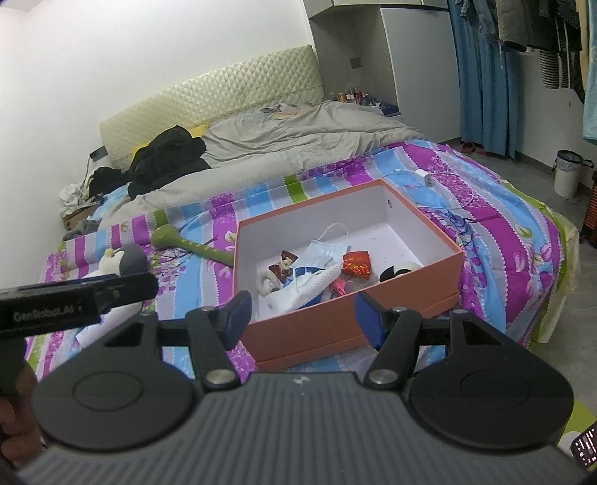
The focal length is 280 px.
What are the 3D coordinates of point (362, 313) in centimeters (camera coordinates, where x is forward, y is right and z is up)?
(11.7, 2.6, -3.7)

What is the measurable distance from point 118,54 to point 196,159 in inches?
57.45

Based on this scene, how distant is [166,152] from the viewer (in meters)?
1.17

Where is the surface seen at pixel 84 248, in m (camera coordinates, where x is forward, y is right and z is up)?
(0.839, -0.866, -0.070)

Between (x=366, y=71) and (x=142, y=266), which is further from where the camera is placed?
(x=366, y=71)

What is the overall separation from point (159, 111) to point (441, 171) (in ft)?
6.46

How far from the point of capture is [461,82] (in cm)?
187.9

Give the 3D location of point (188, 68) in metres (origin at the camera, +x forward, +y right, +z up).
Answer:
(1.754, -0.895, 1.260)

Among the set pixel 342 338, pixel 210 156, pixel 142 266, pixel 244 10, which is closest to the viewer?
pixel 342 338

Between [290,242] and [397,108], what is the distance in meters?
1.74

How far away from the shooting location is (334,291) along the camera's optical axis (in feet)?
1.60

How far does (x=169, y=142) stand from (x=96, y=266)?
0.68 metres

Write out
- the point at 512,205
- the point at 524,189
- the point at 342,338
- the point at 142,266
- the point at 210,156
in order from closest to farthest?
the point at 342,338, the point at 512,205, the point at 142,266, the point at 210,156, the point at 524,189

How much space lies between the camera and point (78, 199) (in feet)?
5.12

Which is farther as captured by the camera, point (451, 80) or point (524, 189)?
point (451, 80)

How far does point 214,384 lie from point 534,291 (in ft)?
1.96

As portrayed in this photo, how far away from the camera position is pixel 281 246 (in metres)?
0.65

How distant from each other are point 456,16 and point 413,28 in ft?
1.63

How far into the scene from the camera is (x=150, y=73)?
166.6cm

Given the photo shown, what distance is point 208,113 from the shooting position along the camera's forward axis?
1.91m

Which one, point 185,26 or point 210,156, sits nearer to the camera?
point 210,156

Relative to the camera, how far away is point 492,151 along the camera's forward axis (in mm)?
1903

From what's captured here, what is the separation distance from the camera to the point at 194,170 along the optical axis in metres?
1.16
